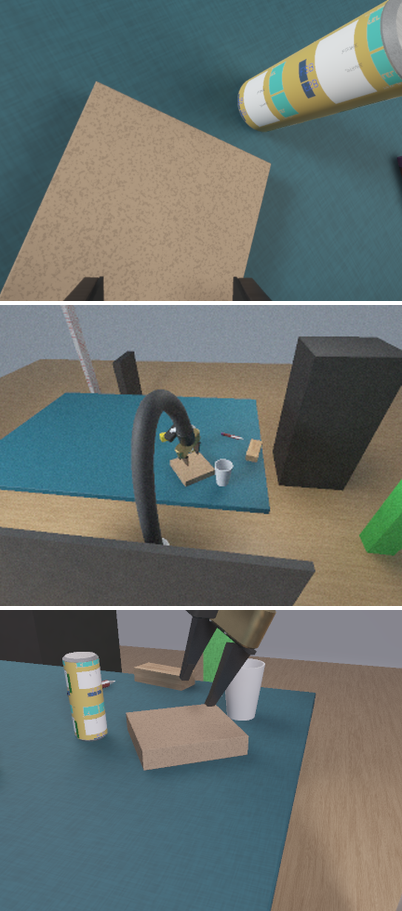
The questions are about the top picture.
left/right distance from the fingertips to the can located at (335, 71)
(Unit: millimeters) right: 99
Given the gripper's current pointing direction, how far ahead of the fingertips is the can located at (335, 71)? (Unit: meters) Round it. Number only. 0.04
